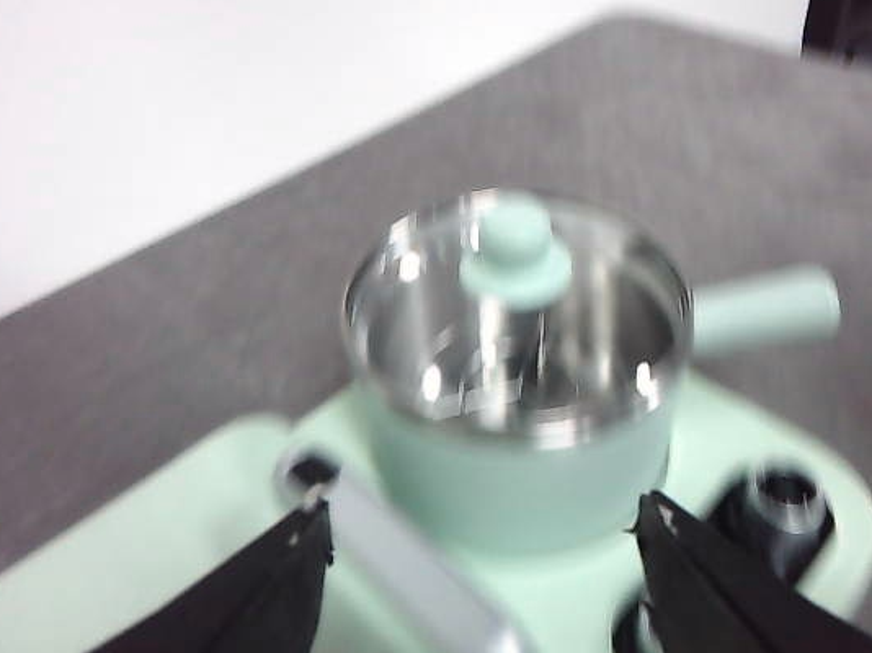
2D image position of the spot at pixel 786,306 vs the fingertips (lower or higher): higher
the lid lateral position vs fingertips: 7 millimeters to the right
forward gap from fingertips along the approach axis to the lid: 196 millimeters
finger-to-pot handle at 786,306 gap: 287 millimeters
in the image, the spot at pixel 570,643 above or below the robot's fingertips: below
